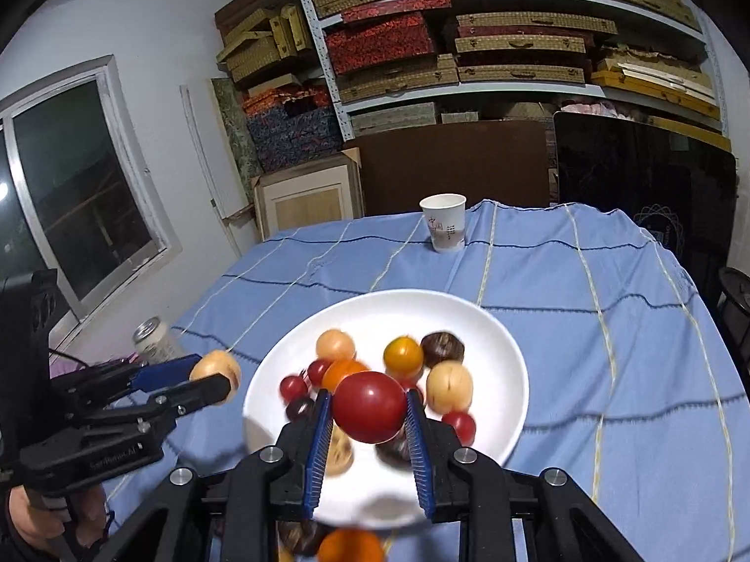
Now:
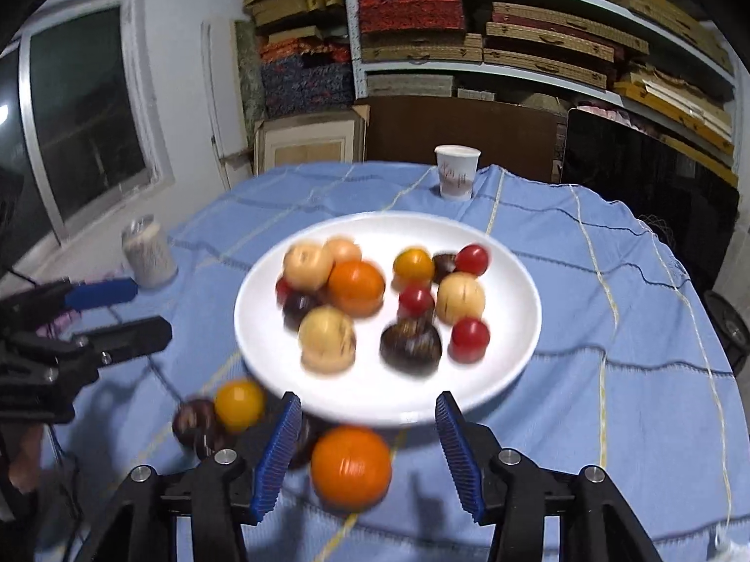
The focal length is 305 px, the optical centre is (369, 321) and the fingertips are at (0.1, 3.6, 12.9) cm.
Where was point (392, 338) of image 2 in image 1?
[383, 442]
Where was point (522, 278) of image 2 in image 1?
[511, 350]
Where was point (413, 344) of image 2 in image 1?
[402, 445]
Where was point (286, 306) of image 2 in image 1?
[288, 412]
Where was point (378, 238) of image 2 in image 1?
[371, 320]
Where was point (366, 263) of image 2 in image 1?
[357, 361]
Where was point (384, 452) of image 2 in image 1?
[380, 546]
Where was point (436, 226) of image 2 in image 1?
[426, 298]
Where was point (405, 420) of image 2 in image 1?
[399, 521]
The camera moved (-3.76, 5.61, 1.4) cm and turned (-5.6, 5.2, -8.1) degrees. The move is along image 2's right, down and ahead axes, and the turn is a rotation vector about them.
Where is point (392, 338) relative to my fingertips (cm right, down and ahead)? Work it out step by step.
Match in image 1: (383, 442)
Lens distortion: too large to triangulate
Estimated depth ≈ 21.5 cm
Right of the camera = (x - centre x) × depth / focal length = (392 - 369) × 21.5 / 305 = 1.6 cm
Down from the camera = (y - centre y) × depth / focal length = (338 - 321) × 21.5 / 305 = 1.2 cm
Offset = (right, down, depth) - fingertips = (1.6, 1.2, 21.5) - (0.1, 3.6, 12.9) = (1.5, -2.4, 8.6) cm
If I closed now, would that point be between the fingertips? no
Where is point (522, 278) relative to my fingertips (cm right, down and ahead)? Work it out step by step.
Match in image 1: (511, 350)
Lens distortion: too large to triangulate
Estimated depth ≈ 24.7 cm
Right of the camera ≈ 13.7 cm
Down from the camera ≈ -3.8 cm
Offset = (right, down, depth) - fingertips = (13.7, -3.8, 24.7) - (0.1, 3.6, 12.9) = (13.6, -7.4, 11.8) cm
If I closed now, would that point be between the fingertips? no
